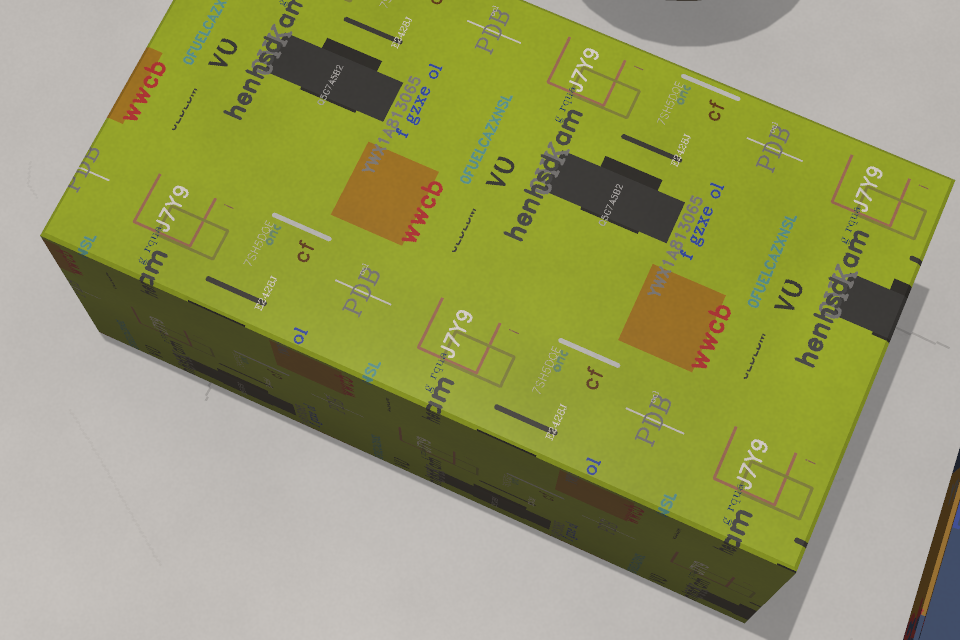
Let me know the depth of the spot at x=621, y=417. 351 mm.
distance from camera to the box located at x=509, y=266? 360 mm.
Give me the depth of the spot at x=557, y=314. 358 mm.
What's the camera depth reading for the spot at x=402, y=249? 361 mm.
